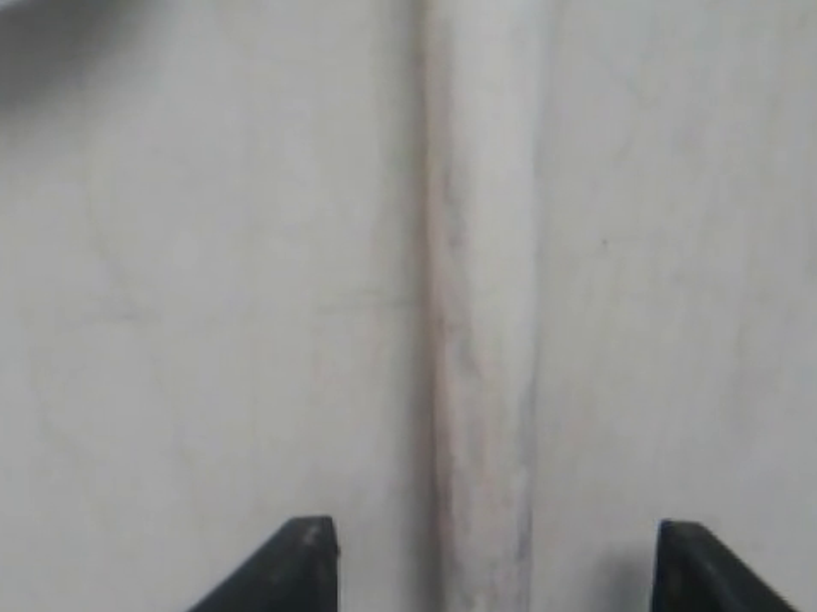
[request] Please report the left/right offset of the stick seen at (483, 60) from the gripper.
[reply] Looks like 0.3cm left.
[request] Does the hand have to go higher or lower in its camera image to point at the stick seen at (483, 60)?
[reply] Should be up.
[request] What forward distance along the gripper's pointing direction separates the fingertips from the stick seen at (483, 60)?
[reply] 1.2cm from the fingertips.
